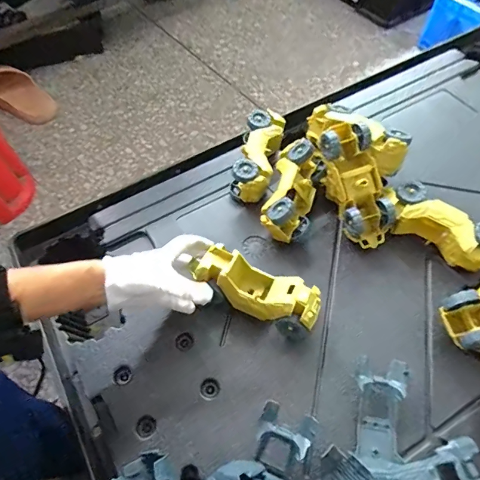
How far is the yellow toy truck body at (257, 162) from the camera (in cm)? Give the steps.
Edge pixels: (272, 110), (242, 203)
True size ≈ 16.2 cm
Apparent size = sqrt((272 - 242)^2 + (203 - 110)^2) = 98 px
Focal length ≈ 380 px
Depth = focal length * true size / apparent size = 380 * 16.2 / 98 = 62.8 cm
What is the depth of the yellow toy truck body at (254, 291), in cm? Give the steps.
Edge pixels: (192, 259), (314, 325)
True size ≈ 18.0 cm
Apparent size = sqrt((314 - 192)^2 + (325 - 259)^2) = 139 px
Depth = focal length * true size / apparent size = 380 * 18.0 / 139 = 49.2 cm
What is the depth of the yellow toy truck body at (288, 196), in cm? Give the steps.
Edge pixels: (304, 137), (278, 241)
True size ≈ 16.4 cm
Apparent size = sqrt((304 - 278)^2 + (241 - 137)^2) = 107 px
Depth = focal length * true size / apparent size = 380 * 16.4 / 107 = 58.2 cm
